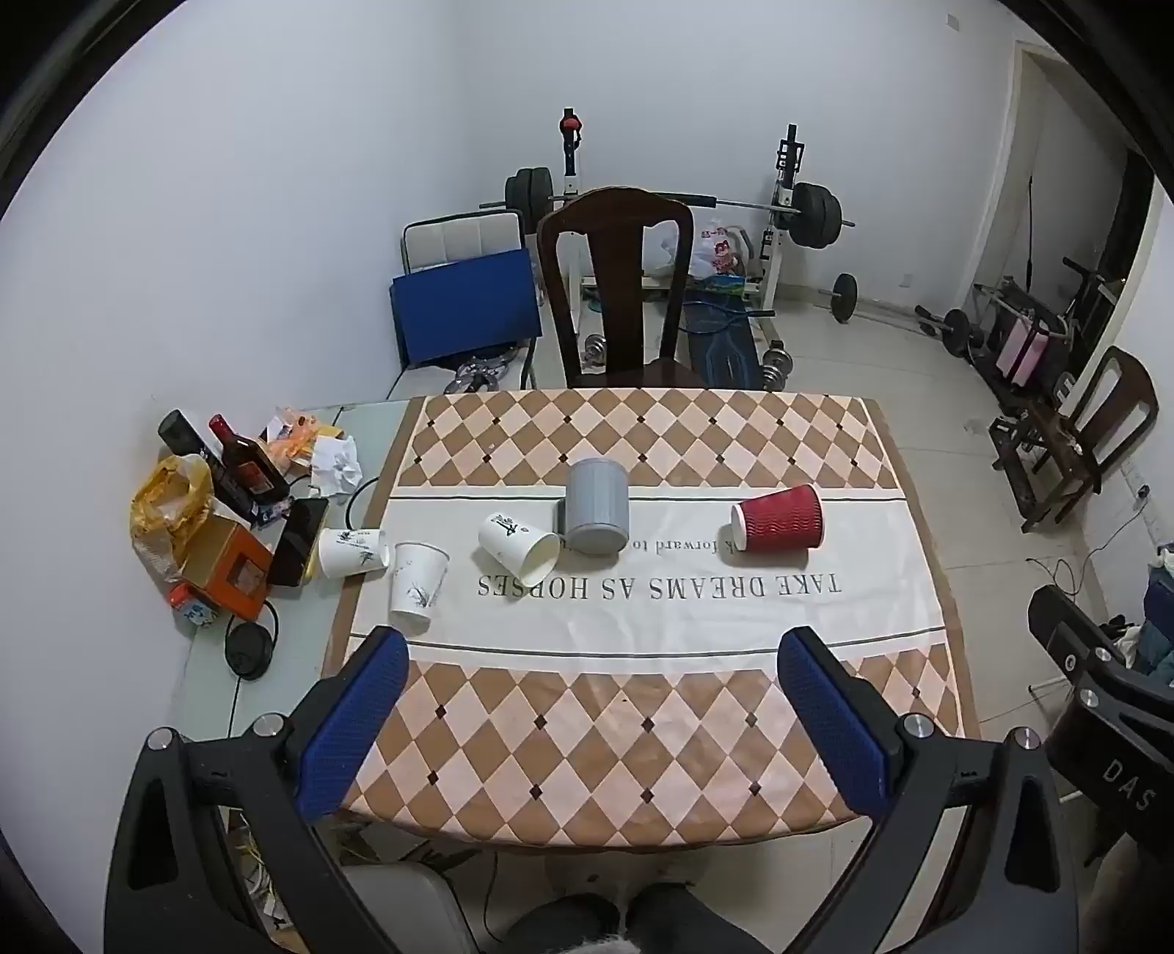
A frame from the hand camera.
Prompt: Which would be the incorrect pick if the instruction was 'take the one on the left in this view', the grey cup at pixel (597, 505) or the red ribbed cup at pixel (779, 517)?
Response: the red ribbed cup

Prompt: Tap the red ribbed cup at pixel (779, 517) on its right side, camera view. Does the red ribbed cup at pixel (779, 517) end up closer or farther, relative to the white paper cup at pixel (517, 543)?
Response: closer

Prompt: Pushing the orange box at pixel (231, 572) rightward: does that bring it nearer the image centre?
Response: yes

